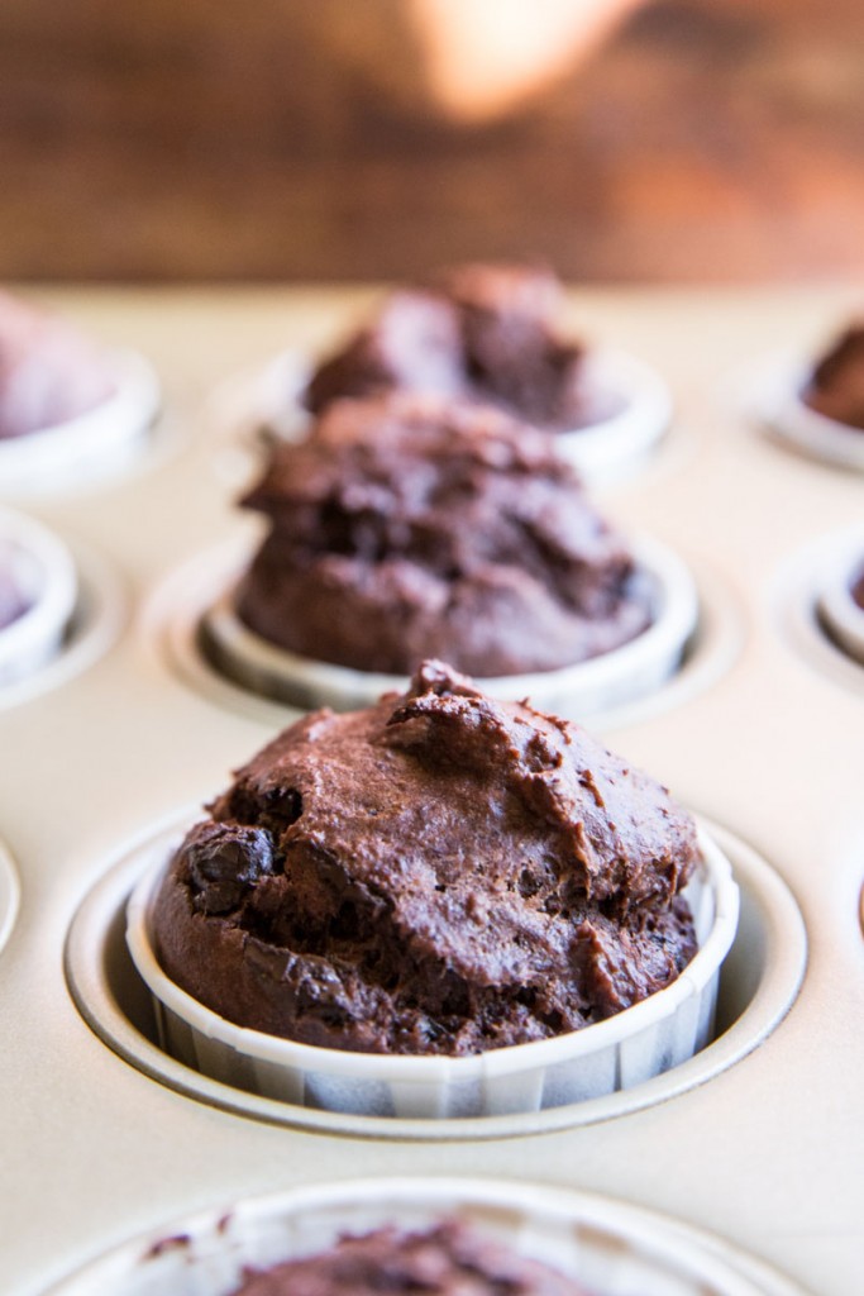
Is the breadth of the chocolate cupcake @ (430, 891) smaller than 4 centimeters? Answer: No
